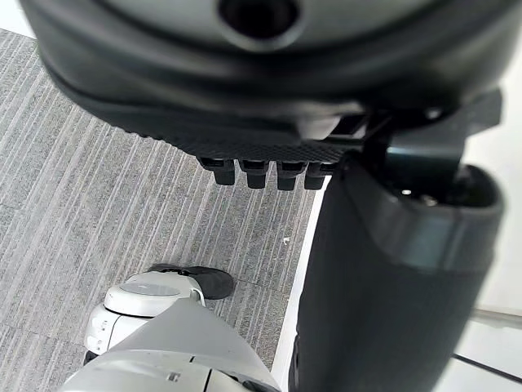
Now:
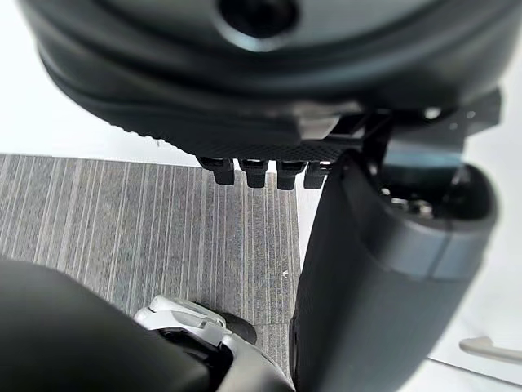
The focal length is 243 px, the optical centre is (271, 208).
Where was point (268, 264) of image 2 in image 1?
[271, 225]
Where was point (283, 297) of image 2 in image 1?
[276, 262]
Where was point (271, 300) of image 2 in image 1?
[263, 261]
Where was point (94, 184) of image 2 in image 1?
hidden
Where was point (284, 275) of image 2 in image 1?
[284, 241]
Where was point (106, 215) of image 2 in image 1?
hidden
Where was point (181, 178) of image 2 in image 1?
hidden
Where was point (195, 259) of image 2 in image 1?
[200, 196]
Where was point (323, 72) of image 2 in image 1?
moved
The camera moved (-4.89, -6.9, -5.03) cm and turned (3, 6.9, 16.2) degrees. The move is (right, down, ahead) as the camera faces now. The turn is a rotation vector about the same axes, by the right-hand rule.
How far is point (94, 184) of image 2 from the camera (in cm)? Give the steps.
In image 1: hidden, so can't triangulate
Depth ~ 63.3 cm
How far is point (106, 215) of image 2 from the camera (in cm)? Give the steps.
In image 1: hidden, so can't triangulate
Depth ~ 62.1 cm
